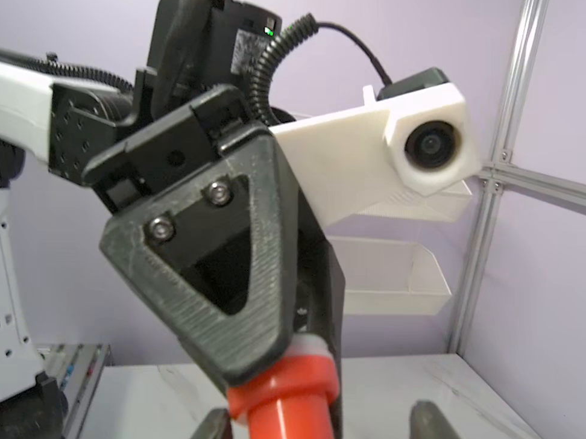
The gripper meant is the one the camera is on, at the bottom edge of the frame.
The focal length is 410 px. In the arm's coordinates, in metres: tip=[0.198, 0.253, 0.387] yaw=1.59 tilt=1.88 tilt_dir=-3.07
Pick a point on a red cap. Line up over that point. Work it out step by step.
Red cap: pixel (284, 402)
Spot straight below the gripper: (322, 427)
Gap right in the picture ≈ -0.010 m
Gap up in the picture ≈ -0.009 m, ignoring height (the point only appears above the landing spot because of the viewpoint)
Picture right, in the arm's axes = (cos(yaw), sin(yaw)) = (cos(1.59), sin(1.59)) = (-0.019, 1.000)
Picture up, in the arm's axes = (-sin(yaw), cos(yaw)) = (-1.000, -0.019)
Move = gap right × picture right + gap up × picture up = -0.010 × (-0.019, 1.000) + (-0.009) × (-1.000, -0.019) = (0.009, -0.010) m
Target = tip + move = (0.198, 0.253) + (0.009, -0.010) = (0.207, 0.243) m
Length of the move = √(0.009² + (-0.010)²) = 0.013 m
Lined up before the move (within 0.02 m)? 0.013 < 0.02, so yes
